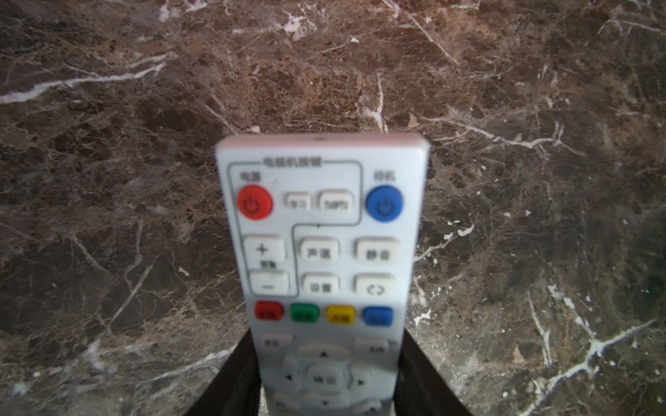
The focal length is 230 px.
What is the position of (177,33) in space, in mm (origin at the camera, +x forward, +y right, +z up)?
(212, -135, 142)

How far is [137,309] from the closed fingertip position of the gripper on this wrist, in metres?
0.164

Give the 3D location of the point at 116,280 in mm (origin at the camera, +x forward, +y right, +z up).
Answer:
(175, -157, -56)

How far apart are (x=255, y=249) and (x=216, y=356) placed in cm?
17.0

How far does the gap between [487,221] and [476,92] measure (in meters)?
0.142

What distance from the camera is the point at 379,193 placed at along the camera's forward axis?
54 mm

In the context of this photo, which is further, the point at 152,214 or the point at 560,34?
the point at 560,34

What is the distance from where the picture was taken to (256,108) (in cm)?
21.7

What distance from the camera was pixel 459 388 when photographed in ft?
0.707

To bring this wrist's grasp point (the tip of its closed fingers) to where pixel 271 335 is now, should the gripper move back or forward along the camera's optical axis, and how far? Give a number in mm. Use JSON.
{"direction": "back", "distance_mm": 23}

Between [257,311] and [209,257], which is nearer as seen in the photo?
[257,311]

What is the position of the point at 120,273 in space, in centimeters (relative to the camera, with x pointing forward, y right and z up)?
(17.6, -15.5, -5.1)

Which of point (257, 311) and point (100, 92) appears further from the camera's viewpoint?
point (100, 92)

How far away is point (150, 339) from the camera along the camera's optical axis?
0.569 ft

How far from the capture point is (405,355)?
76 millimetres

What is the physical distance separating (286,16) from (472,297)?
1.062 feet

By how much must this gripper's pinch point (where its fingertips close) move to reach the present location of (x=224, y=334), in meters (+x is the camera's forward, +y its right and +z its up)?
(0.090, -0.079, -0.048)

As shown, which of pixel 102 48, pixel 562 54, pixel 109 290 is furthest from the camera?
pixel 562 54

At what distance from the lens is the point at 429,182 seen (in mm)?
242

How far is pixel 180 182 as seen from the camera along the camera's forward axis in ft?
0.636

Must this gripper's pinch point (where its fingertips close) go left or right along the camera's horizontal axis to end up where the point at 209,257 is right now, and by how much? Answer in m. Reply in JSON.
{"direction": "left", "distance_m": 0.094}

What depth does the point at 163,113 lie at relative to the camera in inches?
7.84

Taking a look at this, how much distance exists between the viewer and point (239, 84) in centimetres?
21.7

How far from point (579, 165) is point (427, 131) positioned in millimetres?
212

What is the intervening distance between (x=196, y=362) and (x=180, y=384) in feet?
0.054

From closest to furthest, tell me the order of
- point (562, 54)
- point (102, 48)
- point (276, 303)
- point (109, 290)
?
1. point (276, 303)
2. point (109, 290)
3. point (102, 48)
4. point (562, 54)

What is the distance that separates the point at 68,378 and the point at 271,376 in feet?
0.620
